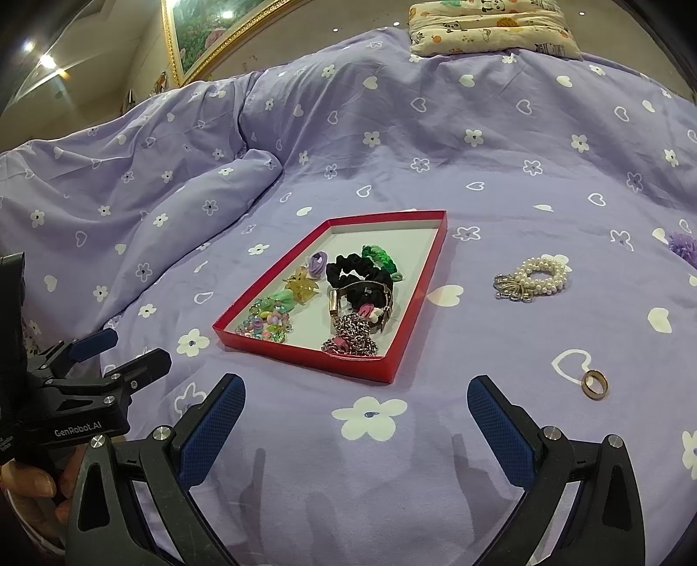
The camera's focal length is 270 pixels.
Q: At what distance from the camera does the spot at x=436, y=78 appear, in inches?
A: Around 17.2 inches
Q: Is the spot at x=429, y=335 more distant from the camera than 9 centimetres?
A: Yes
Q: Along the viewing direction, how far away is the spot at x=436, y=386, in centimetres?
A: Around 17.2 centimetres
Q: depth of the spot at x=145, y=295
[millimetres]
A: Around 467 millimetres
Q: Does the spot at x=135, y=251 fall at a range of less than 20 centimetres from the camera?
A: No
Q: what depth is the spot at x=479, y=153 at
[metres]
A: Around 0.460 metres
